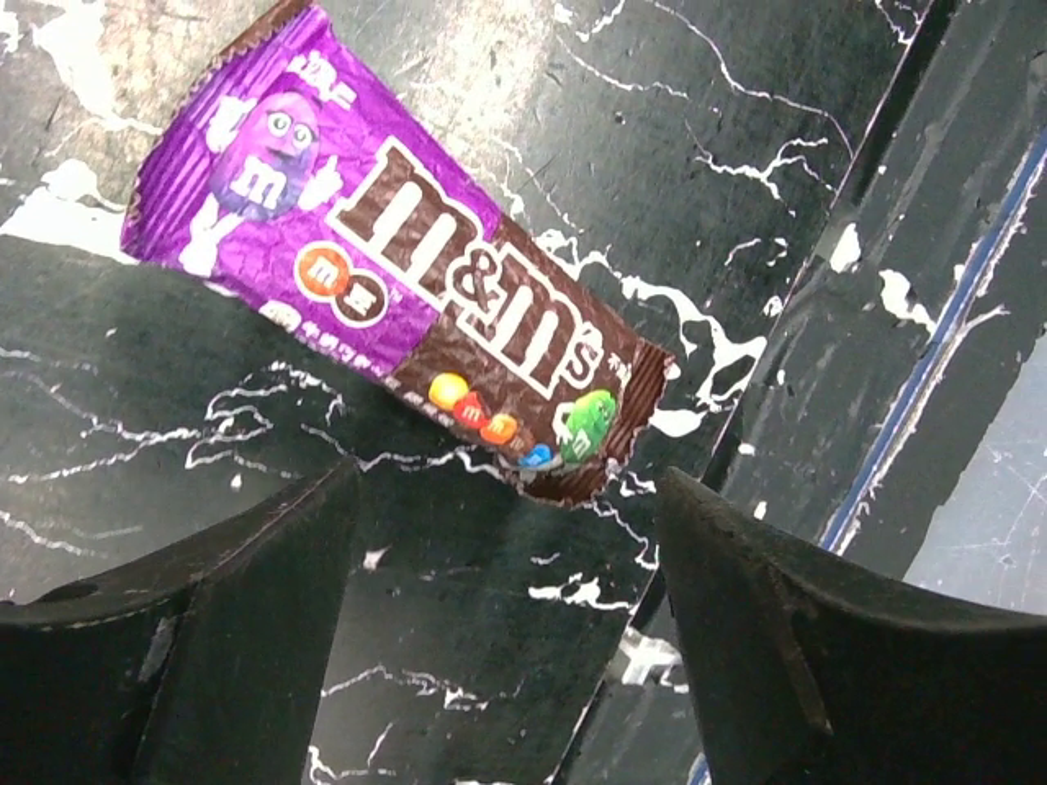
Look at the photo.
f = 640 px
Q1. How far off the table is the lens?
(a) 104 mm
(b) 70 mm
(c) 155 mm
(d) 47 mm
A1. (c) 155 mm

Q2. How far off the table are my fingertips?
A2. 30 mm

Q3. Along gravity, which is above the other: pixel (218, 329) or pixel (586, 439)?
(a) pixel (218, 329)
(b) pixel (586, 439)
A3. (b) pixel (586, 439)

